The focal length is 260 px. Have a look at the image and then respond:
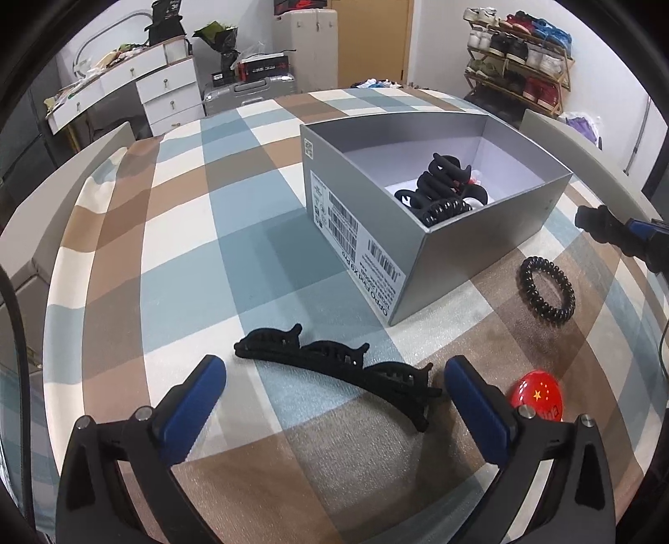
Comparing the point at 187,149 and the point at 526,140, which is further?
the point at 187,149

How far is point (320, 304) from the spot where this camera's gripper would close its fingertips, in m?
0.027

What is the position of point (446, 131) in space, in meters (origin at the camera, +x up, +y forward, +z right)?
(0.121, 0.162, 0.087)

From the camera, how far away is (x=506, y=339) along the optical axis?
12.0 centimetres

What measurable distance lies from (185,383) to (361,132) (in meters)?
0.160

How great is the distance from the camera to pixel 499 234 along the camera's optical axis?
109mm

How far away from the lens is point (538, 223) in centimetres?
15.0

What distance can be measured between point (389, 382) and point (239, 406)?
6.8 centimetres

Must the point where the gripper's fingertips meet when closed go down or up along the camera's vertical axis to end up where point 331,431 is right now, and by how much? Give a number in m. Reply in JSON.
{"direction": "down", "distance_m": 0.027}

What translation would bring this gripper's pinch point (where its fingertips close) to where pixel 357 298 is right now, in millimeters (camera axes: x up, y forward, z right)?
(28, 5, 12)

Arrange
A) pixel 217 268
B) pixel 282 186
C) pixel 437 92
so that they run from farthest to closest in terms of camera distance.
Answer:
pixel 437 92, pixel 282 186, pixel 217 268

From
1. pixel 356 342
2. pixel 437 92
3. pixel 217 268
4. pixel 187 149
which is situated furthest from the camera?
pixel 437 92

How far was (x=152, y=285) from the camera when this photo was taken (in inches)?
5.47

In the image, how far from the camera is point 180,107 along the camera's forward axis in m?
0.997

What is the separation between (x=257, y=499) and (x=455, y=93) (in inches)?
92.38

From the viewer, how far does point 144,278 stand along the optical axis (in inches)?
5.59

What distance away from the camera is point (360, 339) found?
12.2 centimetres

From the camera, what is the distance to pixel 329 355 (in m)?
0.110

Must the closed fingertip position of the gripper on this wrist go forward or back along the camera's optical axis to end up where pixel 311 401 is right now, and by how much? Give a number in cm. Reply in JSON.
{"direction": "back", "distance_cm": 2.5}

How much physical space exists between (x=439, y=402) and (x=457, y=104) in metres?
0.546

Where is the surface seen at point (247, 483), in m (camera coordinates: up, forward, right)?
(-0.085, 0.082, -0.038)

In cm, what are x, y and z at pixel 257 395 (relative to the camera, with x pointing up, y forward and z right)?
(-5.0, 10.6, -3.5)

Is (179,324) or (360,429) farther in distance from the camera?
(179,324)

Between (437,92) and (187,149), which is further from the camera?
(437,92)

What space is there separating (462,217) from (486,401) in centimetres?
6.3

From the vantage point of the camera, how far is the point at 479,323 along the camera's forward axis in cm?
12.6

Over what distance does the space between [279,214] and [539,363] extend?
0.195m
